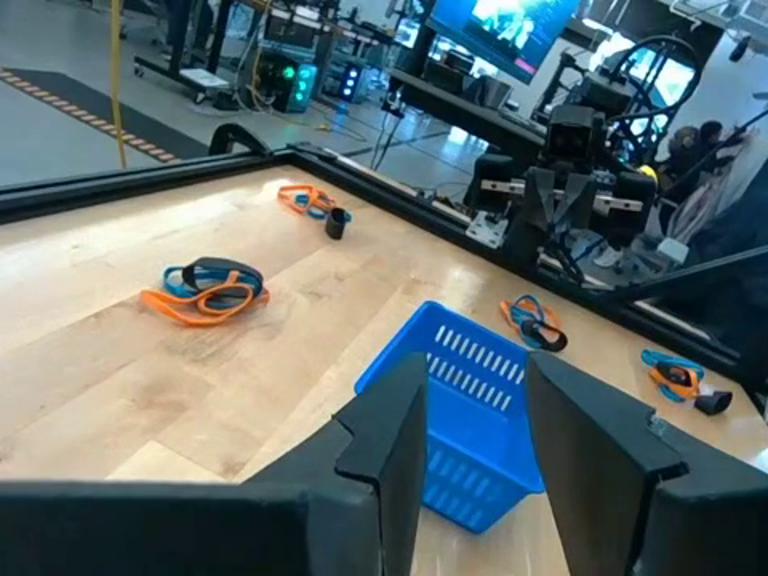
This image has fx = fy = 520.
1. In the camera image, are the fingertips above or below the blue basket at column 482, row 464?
above
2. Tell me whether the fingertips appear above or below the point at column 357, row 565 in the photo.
above
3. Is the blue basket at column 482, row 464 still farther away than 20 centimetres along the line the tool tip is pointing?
no
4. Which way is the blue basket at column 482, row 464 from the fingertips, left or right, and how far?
right 17 millimetres
